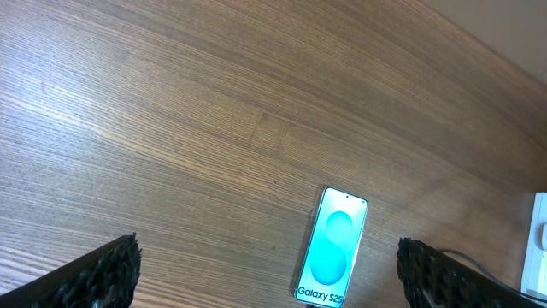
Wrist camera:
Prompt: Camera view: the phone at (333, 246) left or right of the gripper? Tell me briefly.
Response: Right for the phone at (333, 246).

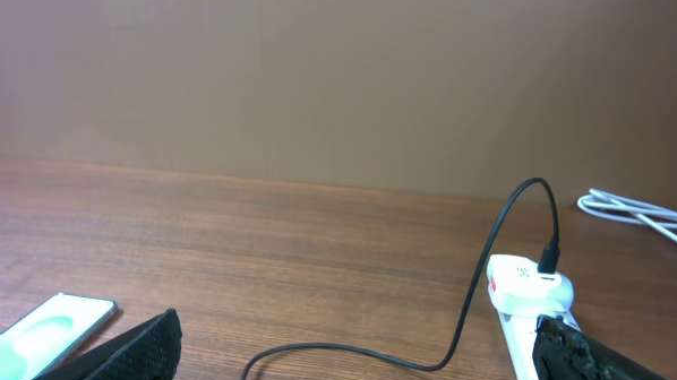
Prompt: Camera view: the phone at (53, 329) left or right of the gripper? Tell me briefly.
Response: Left for the phone at (53, 329).

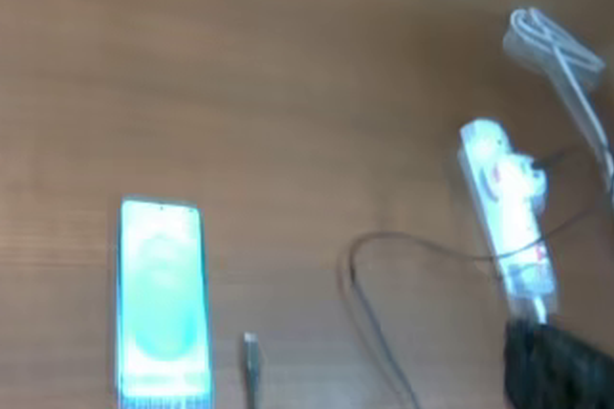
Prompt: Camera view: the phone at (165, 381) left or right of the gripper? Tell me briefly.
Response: Left for the phone at (165, 381).

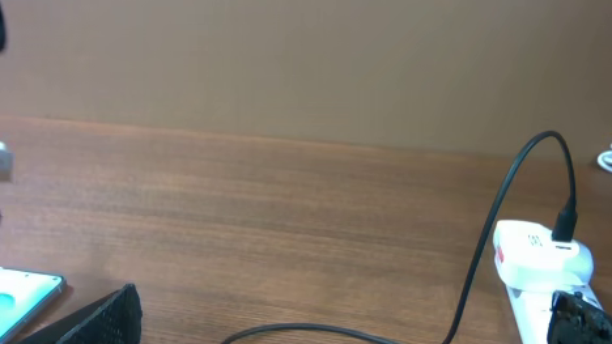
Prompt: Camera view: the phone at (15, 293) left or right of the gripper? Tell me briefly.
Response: Left for the phone at (15, 293).

